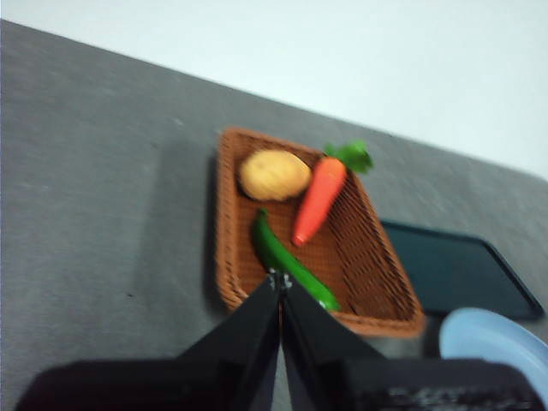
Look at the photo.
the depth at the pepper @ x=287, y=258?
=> The depth is 15.0 inches.
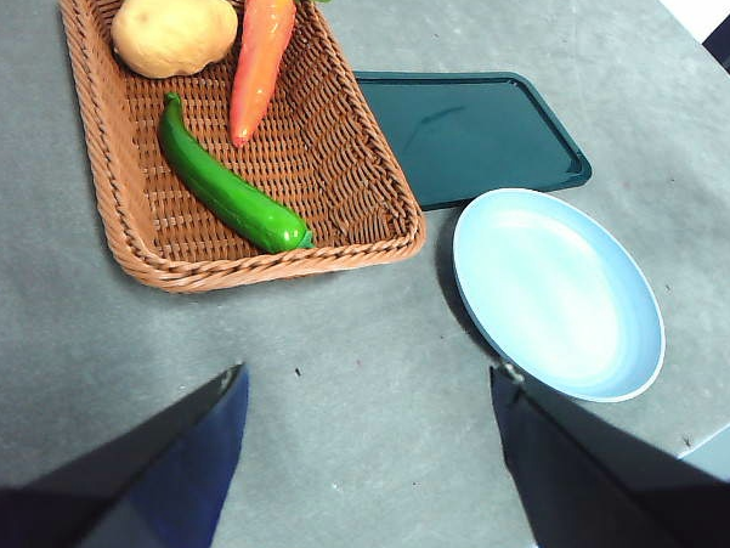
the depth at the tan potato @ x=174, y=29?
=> The depth is 15.2 inches.
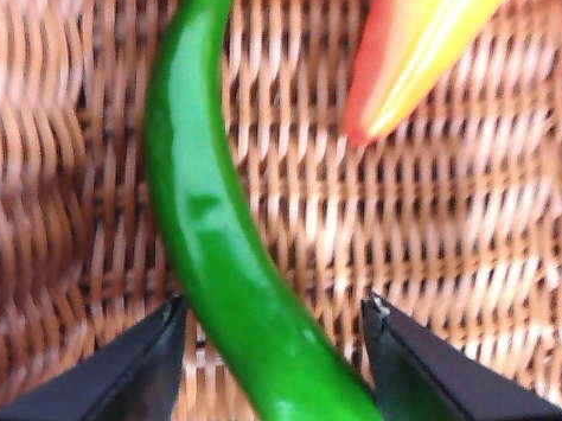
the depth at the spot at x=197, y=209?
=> The depth is 4.8 inches.
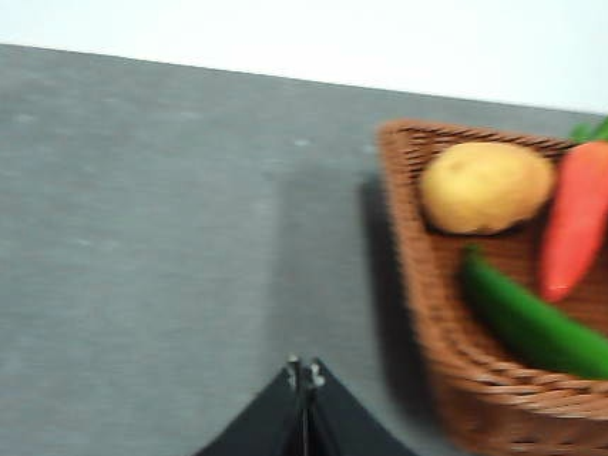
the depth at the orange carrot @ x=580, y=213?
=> The depth is 16.2 inches.
